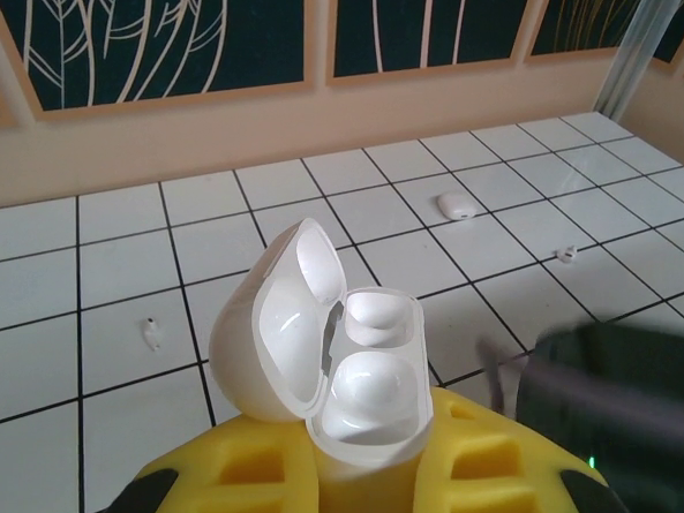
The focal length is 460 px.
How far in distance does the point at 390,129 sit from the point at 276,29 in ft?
0.794

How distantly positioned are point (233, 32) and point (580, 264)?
497mm

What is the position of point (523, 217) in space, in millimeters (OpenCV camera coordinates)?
(243, -53, 606)

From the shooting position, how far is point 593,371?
167 mm

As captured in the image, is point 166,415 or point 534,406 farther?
point 166,415

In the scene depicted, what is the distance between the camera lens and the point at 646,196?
0.661 meters

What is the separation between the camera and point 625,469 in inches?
6.57

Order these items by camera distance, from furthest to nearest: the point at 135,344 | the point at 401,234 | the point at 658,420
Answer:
the point at 401,234, the point at 135,344, the point at 658,420

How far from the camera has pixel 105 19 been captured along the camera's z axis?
47.4 cm

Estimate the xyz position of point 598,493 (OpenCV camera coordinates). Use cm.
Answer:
(3.3, 3.0, 5.7)

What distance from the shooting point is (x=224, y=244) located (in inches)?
20.96

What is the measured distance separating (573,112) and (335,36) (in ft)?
1.772

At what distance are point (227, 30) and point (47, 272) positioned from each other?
13.23 inches

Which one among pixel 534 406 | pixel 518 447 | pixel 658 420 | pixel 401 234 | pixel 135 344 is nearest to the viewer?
pixel 518 447

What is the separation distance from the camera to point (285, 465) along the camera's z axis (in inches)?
2.58

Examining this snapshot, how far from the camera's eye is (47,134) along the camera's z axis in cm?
52.5

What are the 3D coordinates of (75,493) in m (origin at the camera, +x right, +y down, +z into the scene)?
(-0.195, 0.174, 0.335)

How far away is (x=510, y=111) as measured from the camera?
2.615 feet

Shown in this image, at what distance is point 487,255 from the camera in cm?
54.7

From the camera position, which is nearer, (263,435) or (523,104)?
(263,435)

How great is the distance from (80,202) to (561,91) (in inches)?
31.58

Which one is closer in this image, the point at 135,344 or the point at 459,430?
the point at 459,430

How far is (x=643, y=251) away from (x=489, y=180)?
0.718 ft
